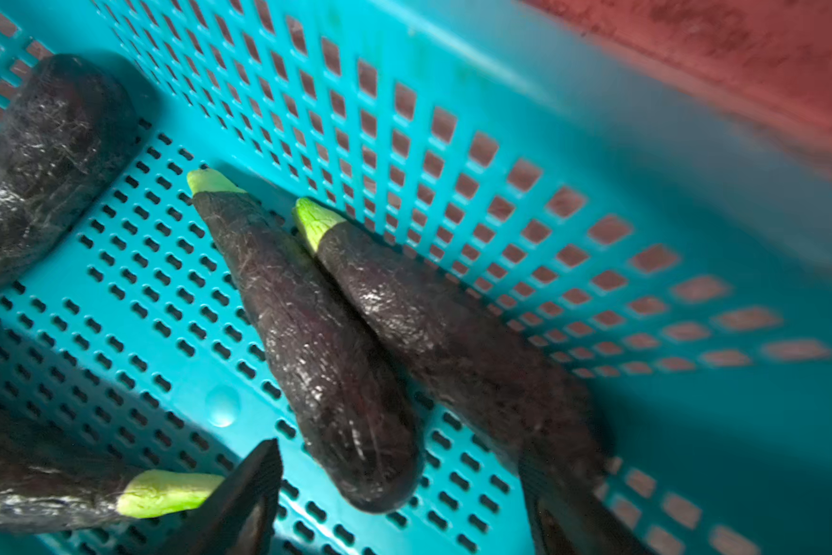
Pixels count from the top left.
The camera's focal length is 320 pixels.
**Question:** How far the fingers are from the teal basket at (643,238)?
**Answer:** 8.2 cm

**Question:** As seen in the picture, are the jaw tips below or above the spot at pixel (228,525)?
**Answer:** above

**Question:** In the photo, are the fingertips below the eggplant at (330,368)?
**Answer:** yes

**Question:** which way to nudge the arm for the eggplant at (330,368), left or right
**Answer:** left

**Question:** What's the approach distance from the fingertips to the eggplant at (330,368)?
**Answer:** 3.0 cm

